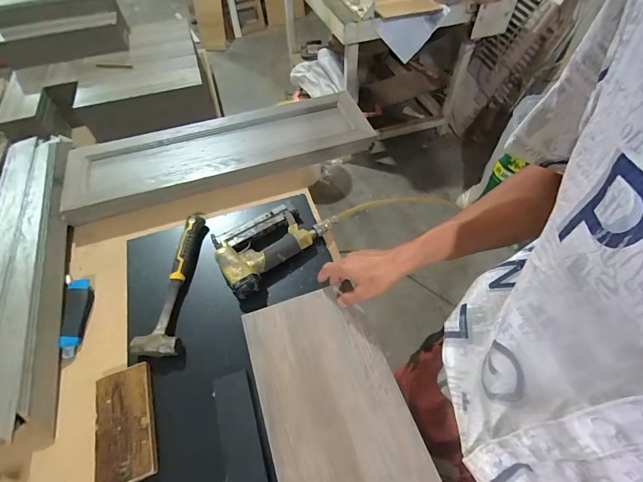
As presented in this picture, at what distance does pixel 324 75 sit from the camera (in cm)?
201.9

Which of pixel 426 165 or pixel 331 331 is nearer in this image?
pixel 331 331

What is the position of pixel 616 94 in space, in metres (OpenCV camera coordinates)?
(0.183, -0.091, 0.208)

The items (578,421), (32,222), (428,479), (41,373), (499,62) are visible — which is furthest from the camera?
(499,62)

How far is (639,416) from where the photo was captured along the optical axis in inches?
7.54

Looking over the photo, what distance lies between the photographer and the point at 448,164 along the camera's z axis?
2167 mm

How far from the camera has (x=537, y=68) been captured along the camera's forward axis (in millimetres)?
1762

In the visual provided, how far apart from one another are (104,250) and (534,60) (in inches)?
83.29

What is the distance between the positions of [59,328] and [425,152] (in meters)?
2.018

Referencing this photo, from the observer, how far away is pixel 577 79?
27.0 cm

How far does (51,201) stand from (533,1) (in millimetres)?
2182

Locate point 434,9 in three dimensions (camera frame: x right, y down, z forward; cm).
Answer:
(49.7, -101.6, 147.4)

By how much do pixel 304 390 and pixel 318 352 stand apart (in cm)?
5.8

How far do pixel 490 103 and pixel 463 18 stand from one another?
0.563m

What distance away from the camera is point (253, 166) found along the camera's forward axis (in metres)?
0.721

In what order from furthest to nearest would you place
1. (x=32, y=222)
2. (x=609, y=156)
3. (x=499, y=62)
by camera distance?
(x=499, y=62) → (x=32, y=222) → (x=609, y=156)

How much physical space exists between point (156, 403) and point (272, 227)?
35.0 cm

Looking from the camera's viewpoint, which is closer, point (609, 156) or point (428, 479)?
point (609, 156)

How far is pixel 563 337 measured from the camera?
242 mm

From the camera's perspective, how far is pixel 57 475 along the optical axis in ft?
1.482

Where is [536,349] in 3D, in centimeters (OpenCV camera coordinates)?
(17.1, 8.6, 26.6)

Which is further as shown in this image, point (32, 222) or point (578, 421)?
point (32, 222)

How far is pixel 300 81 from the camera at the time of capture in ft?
6.976
